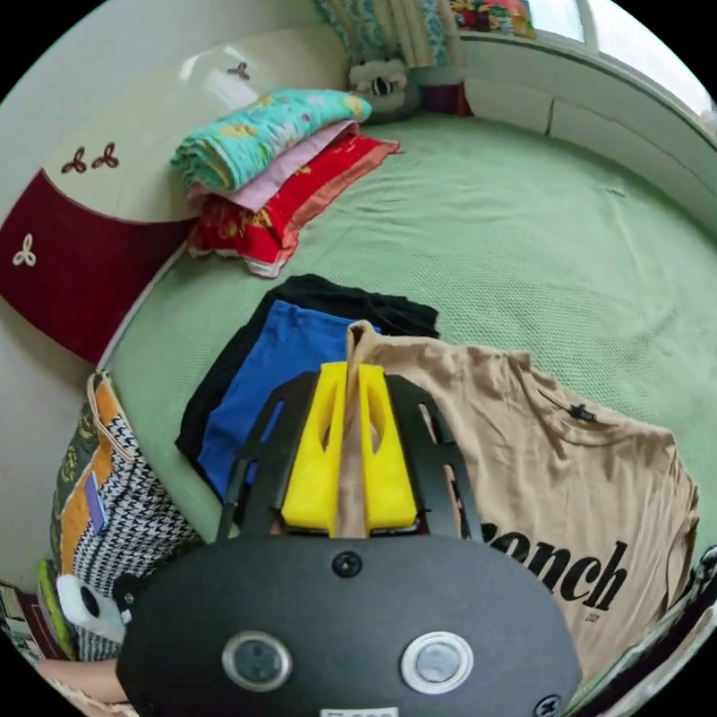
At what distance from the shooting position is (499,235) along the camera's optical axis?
39.2cm

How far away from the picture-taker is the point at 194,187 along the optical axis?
0.487m

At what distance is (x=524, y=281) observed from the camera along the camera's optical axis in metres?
0.337

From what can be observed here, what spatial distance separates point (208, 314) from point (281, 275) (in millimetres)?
187

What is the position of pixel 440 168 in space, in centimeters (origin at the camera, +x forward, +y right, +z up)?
(54.4, 22.1, 51.2)

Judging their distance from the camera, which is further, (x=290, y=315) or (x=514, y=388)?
(x=290, y=315)

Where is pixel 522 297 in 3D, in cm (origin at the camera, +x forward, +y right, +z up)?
(32.5, 24.7, 9.5)

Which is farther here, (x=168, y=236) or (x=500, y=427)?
(x=168, y=236)

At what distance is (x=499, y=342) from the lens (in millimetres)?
307

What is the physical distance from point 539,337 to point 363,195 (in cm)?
51.3

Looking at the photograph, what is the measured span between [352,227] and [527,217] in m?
0.375

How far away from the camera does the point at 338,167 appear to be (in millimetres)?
557

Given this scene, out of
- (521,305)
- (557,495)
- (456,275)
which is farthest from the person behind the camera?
(456,275)

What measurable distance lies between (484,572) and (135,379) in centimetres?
70.9

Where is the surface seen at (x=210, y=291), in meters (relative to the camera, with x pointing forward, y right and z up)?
(0.527, -0.352, 0.164)

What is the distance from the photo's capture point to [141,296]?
1.823 ft

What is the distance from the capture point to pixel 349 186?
0.589 m

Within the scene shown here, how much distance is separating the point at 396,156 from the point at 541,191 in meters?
0.434

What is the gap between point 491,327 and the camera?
12.54 inches

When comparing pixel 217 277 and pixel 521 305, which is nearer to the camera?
pixel 521 305

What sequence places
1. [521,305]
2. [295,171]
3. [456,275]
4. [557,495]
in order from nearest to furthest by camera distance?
[557,495], [521,305], [456,275], [295,171]

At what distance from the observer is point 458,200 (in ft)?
1.521

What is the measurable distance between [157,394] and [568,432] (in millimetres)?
707
